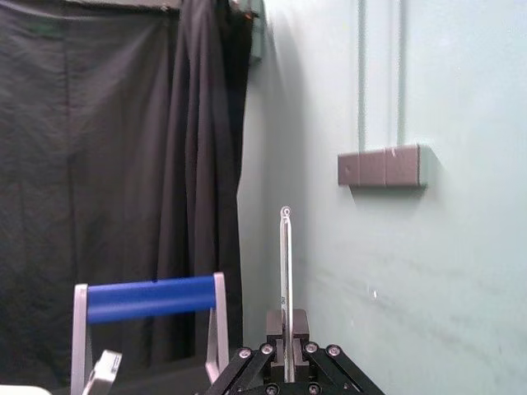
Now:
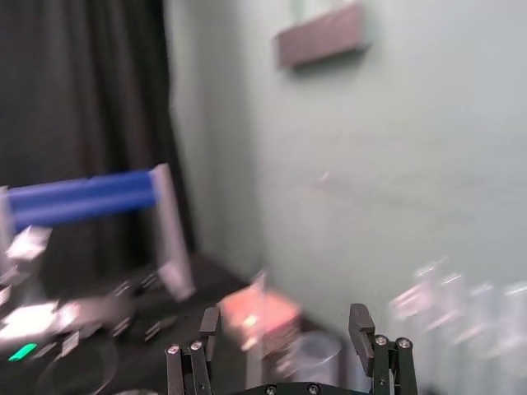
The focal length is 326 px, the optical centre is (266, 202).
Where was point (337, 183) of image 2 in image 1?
[387, 305]
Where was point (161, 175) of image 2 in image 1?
[219, 281]
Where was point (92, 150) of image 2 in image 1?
[160, 232]
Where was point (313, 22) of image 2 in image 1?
[374, 155]
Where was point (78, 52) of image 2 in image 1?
[165, 148]
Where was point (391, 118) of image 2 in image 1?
[447, 256]
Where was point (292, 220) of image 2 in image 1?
[338, 330]
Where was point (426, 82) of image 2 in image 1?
[484, 231]
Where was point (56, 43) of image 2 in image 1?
[149, 140]
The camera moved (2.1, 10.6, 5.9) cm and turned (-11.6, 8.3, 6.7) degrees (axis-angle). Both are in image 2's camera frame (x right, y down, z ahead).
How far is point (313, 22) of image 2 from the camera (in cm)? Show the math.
In image 1: (374, 155)
Lens distortion: small
Corrected for the turn = (374, 155) rotated by (11.6, -8.3, -6.7) degrees = (318, 78)
Parallax in y = 78 − 22 = 56 px
Pixels from centre = 78 − 202 = -124 px
Depth = (focal length × move down − pixels from centre × move ahead) / parallax = (326 × 10.6 − (-124) × 5.9) / 56 = (3455.6 − (-731.6)) / 56 = 4187.2 / 56 = 74.8 cm
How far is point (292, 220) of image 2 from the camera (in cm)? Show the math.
In image 1: (338, 330)
Lens distortion: small
Corrected for the turn = (338, 330) rotated by (11.6, -8.3, -6.7) degrees = (297, 251)
Parallax in y = 251 − 220 = 31 px
Pixels from centre = 251 − 202 = 49 px
Depth = (focal length × move down − pixels from centre × move ahead) / parallax = (326 × 10.6 − 49 × 5.9) / 31 = (3455.6 − 289.1) / 31 = 3166.5 / 31 = 102.1 cm
